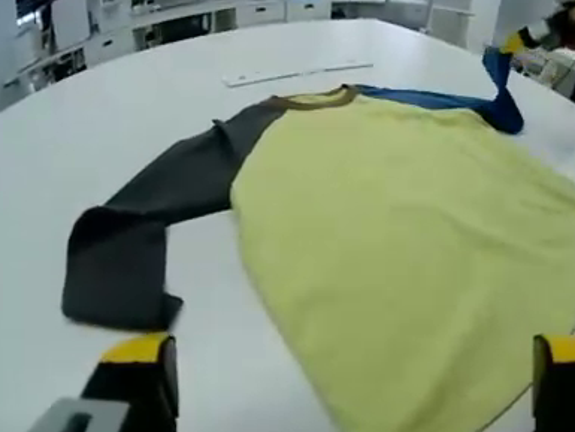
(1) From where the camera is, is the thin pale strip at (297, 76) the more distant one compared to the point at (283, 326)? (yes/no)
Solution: yes
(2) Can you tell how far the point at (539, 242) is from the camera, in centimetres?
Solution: 21.5 cm
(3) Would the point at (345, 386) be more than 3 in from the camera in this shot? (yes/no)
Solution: yes
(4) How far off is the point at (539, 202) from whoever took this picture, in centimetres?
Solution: 25.2 cm
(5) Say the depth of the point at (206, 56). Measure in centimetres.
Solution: 70.3 cm
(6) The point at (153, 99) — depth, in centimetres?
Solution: 50.7 cm
